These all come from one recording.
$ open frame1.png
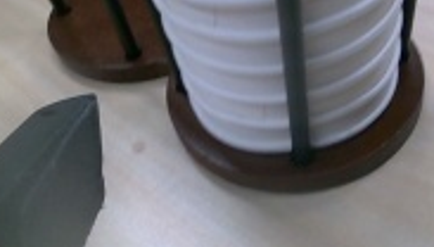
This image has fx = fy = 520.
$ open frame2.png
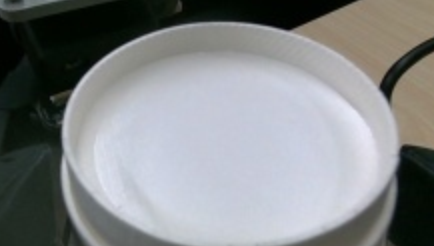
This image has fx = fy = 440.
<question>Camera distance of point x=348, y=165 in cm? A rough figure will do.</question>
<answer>8</answer>
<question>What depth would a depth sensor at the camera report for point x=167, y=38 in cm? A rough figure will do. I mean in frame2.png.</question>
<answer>10</answer>
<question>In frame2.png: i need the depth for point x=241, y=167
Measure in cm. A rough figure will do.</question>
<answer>8</answer>
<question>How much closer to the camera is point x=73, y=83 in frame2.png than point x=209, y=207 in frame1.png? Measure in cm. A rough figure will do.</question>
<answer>3</answer>
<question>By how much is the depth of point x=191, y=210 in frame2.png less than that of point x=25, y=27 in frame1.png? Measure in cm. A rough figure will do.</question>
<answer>22</answer>
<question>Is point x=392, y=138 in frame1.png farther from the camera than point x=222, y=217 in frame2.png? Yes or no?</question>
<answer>yes</answer>
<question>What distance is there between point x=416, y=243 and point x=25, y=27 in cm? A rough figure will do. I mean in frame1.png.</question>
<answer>24</answer>
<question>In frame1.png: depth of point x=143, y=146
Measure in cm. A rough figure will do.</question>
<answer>22</answer>
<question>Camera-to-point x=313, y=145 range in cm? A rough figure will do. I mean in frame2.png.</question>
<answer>9</answer>
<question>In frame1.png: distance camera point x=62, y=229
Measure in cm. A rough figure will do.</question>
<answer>8</answer>
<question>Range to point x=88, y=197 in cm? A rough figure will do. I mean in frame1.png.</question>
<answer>9</answer>
